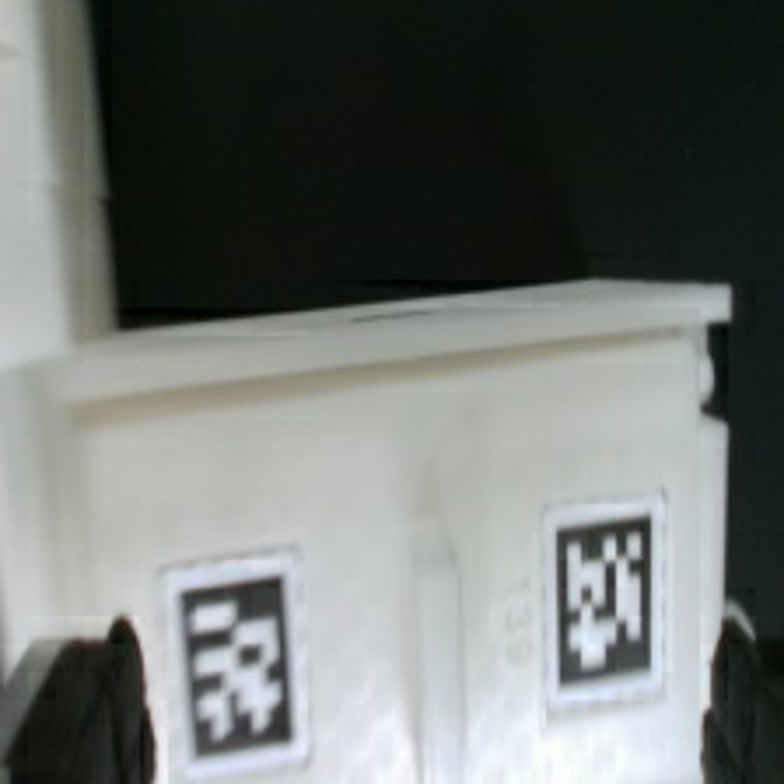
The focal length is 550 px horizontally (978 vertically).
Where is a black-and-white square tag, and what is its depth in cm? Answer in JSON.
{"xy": [603, 558], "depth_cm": 11.3}
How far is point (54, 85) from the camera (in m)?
0.126
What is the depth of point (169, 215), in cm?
15.4
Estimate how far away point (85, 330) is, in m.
0.135
